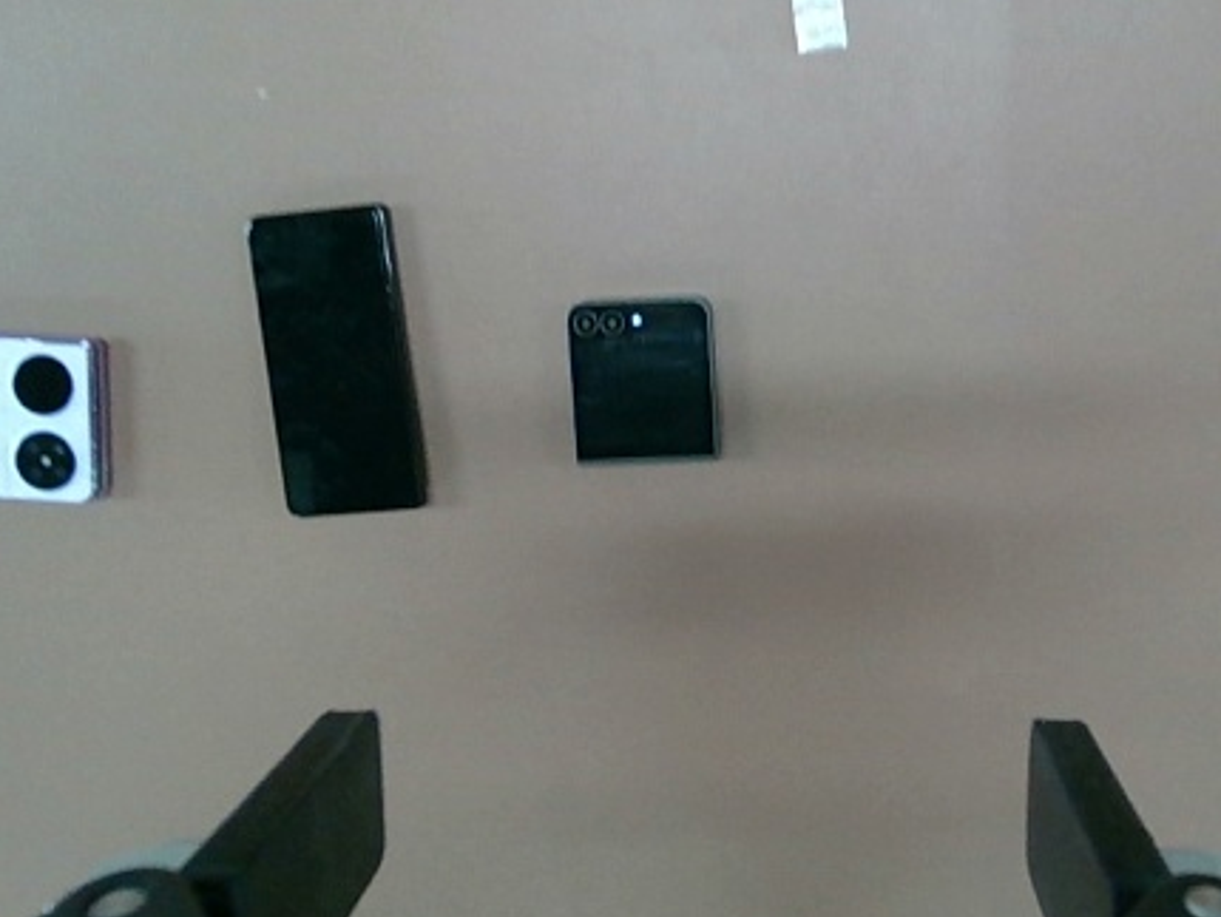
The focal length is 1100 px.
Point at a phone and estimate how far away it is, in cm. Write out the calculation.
Position in the image: (325, 265)
Edge pixels: (317, 211), (359, 509)
Size in pixels = sqrt((359 - 317)**2 + (509 - 211)**2) = 301 px
Real size ~ 15.3 cm
Depth = focal length * real size / size in pixels = 1100 * 15.3 / 301 = 55.9 cm
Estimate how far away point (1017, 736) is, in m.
0.58
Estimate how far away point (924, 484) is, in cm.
56.4
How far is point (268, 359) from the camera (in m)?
0.56
